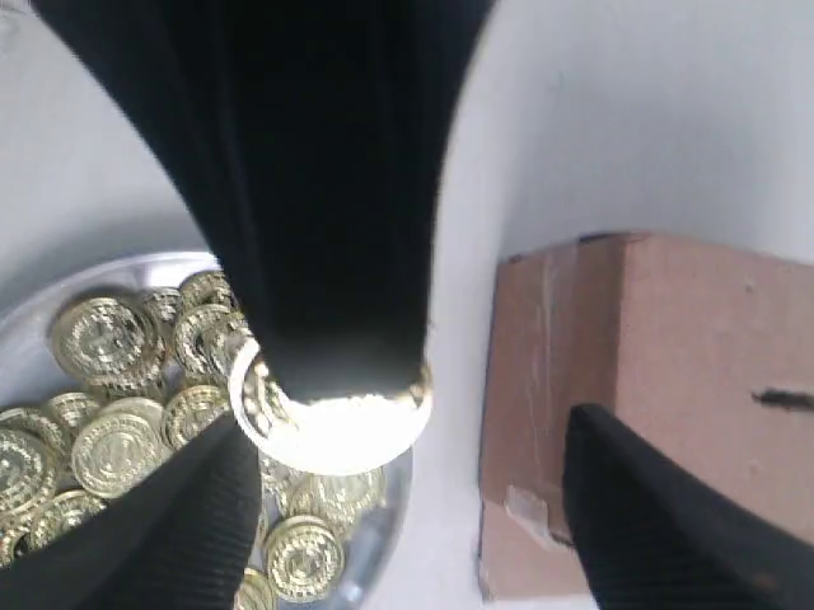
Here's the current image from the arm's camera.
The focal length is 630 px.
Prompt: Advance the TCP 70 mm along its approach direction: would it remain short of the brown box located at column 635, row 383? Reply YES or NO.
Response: YES

